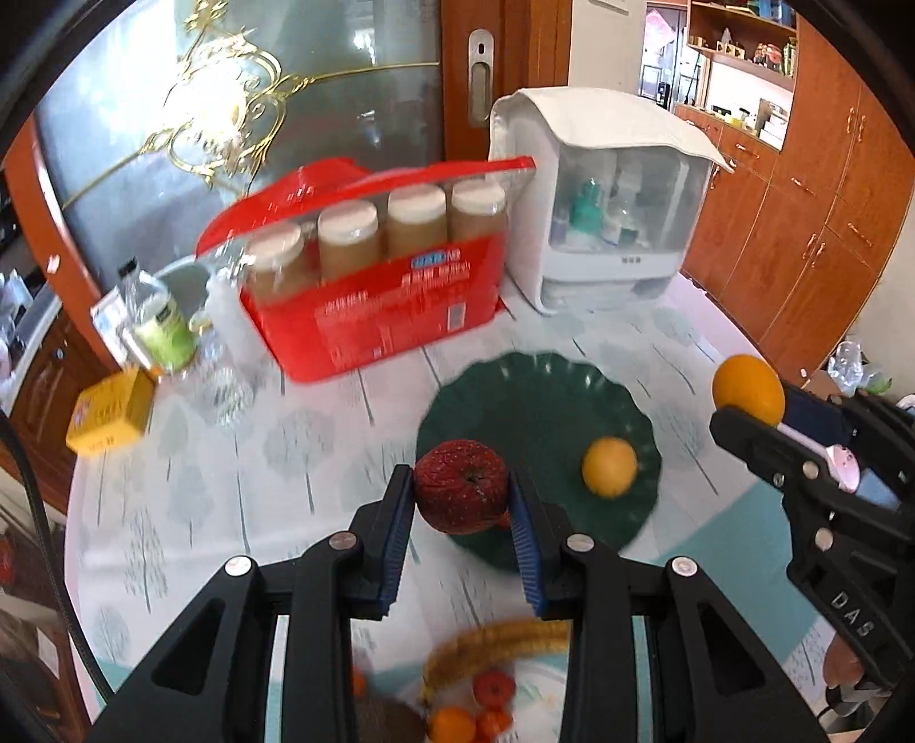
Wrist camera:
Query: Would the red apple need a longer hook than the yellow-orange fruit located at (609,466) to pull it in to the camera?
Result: no
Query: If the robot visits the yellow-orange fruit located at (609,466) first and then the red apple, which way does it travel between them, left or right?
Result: left
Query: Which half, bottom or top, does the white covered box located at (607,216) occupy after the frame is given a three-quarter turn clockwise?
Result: top
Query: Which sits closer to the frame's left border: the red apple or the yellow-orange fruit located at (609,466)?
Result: the red apple
